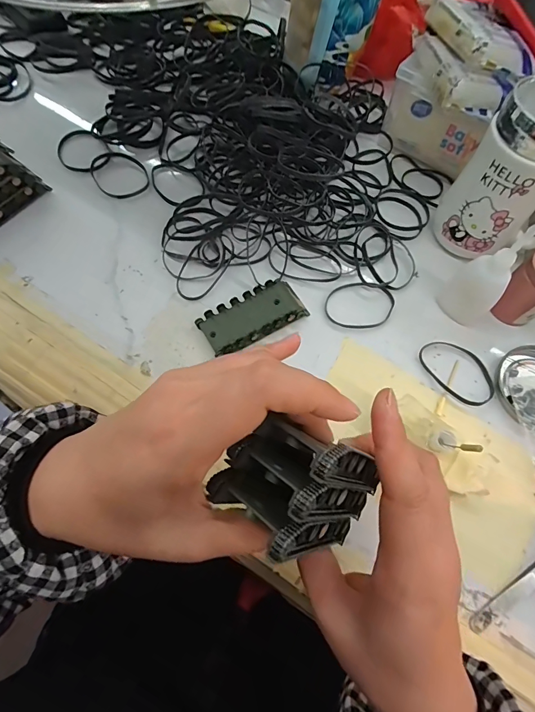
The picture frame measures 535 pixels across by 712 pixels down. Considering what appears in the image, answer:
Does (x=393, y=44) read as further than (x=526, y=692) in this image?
Yes

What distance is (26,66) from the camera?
1.512 feet

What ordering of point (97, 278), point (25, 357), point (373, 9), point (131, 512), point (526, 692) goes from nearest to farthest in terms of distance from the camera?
1. point (131, 512)
2. point (526, 692)
3. point (25, 357)
4. point (97, 278)
5. point (373, 9)

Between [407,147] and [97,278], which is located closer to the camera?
[97,278]

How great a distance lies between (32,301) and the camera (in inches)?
13.38

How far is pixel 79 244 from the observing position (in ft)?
1.213

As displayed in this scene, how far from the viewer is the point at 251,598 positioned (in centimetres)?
39.5

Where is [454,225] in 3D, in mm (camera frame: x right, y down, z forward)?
(181, -126, 360)

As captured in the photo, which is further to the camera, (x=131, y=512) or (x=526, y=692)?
(x=526, y=692)

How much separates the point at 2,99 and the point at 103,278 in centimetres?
30.2

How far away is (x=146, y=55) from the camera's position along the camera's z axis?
46.2 cm

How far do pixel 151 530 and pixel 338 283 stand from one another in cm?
28.0

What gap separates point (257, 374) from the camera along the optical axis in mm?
129

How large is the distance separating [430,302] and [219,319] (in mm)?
206

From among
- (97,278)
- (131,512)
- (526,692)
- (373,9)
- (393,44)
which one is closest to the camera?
(131,512)

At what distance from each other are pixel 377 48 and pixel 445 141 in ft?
0.570

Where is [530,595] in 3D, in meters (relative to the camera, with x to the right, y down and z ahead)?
(0.188, 0.171, 0.266)

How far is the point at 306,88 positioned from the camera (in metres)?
0.446

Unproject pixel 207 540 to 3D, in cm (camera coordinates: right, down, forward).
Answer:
(-2.6, 8.0, 16.2)

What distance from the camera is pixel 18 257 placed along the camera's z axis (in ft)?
1.199

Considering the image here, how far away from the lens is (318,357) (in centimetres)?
33.3

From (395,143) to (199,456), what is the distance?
1.459ft

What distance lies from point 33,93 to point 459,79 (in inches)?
18.81
